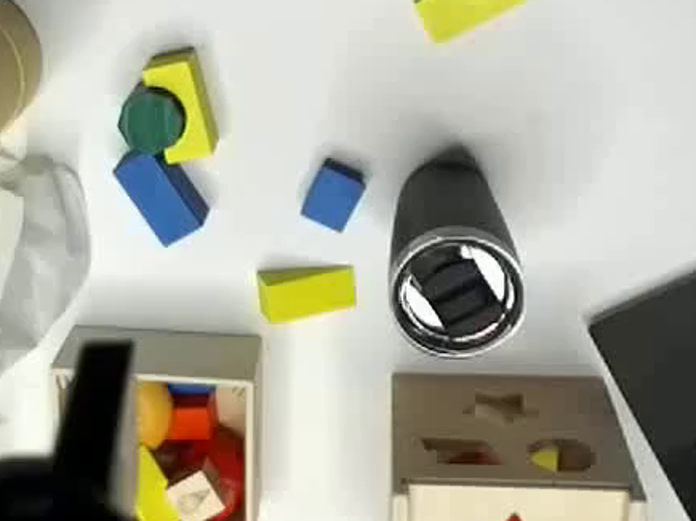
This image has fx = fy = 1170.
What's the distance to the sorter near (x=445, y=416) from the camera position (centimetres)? About 73.6 centimetres
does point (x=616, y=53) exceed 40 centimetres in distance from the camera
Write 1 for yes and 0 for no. 1
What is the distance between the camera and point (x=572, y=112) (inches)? About 28.2 inches
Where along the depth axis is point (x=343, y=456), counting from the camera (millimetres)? About 814 millimetres
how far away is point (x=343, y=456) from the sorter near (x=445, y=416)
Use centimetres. About 10.8 centimetres
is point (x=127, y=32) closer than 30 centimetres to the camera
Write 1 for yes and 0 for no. 0
